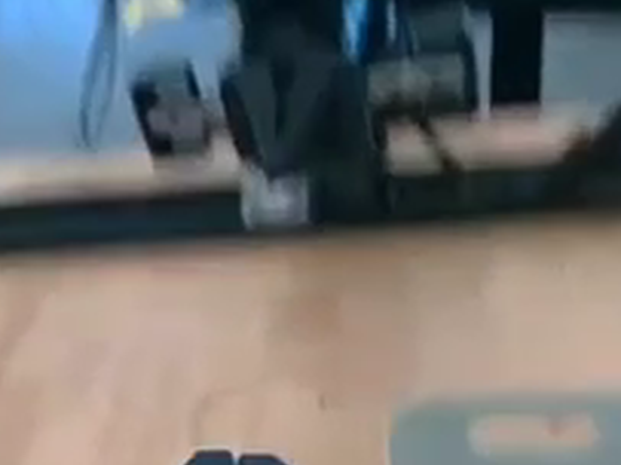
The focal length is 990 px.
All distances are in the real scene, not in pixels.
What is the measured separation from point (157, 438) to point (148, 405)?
0.032 metres

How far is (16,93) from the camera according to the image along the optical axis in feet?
10.997

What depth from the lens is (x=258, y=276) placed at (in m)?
0.716

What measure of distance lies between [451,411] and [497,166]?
14.17 inches

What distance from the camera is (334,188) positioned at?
0.760m

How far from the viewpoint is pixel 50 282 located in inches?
28.63

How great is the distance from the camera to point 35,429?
582 mm

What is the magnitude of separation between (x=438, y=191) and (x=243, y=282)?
6.60 inches

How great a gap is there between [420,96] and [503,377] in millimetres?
179

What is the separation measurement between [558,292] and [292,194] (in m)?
0.206

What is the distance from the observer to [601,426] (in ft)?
1.553

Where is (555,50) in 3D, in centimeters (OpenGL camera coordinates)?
(27.2, 20.4, -121.5)

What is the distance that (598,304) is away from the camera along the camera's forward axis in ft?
2.171

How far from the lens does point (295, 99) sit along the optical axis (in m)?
0.504

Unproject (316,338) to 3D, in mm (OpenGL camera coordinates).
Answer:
(2, -69, -646)

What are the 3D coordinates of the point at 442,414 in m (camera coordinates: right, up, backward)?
(0.060, -0.085, -0.471)

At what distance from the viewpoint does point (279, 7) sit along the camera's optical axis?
53.5cm
